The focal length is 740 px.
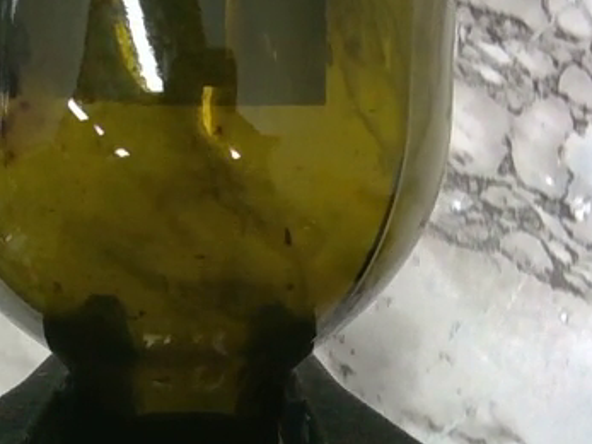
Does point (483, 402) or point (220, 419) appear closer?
point (220, 419)

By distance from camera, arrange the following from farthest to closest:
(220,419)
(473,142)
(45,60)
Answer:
(473,142)
(220,419)
(45,60)

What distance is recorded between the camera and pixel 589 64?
198 millimetres

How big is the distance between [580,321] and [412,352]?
46 mm

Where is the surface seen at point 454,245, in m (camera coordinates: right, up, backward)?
(0.042, -0.006, -0.203)

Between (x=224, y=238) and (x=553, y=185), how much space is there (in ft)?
0.460

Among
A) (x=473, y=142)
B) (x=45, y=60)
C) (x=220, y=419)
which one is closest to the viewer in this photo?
(x=45, y=60)

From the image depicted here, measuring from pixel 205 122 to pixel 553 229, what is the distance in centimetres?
14.7

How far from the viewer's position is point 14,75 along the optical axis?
0.257 ft

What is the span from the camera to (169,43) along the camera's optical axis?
7.6 cm

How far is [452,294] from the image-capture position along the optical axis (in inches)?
8.05

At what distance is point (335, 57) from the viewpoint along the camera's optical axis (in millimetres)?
82

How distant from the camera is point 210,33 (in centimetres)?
7.6

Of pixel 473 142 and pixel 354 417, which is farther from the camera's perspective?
pixel 473 142

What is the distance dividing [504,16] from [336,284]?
0.128 metres

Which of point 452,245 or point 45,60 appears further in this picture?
point 452,245

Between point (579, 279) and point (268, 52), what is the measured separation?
0.152 meters

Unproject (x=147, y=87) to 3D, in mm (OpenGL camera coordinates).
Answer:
(-16, 14, -77)

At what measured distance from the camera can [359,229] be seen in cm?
9.1

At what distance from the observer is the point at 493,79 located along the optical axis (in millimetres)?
198

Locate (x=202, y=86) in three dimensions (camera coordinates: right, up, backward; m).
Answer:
(-0.010, 0.014, -0.078)

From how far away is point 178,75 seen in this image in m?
0.077
